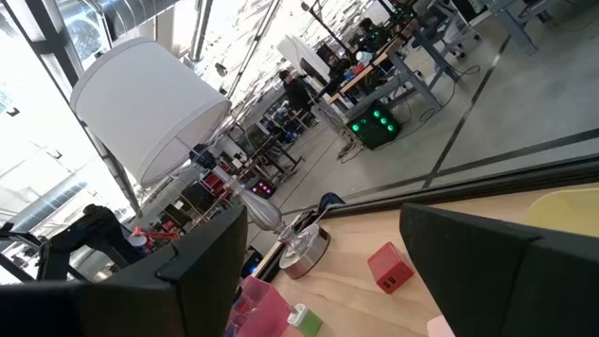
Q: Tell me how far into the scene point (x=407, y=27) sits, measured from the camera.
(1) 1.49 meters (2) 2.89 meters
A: 2
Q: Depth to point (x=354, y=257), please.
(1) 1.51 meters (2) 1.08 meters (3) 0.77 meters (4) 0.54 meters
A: 4
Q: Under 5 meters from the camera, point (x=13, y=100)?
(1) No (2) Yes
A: 2
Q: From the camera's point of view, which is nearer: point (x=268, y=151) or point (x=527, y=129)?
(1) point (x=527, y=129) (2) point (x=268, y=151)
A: 1
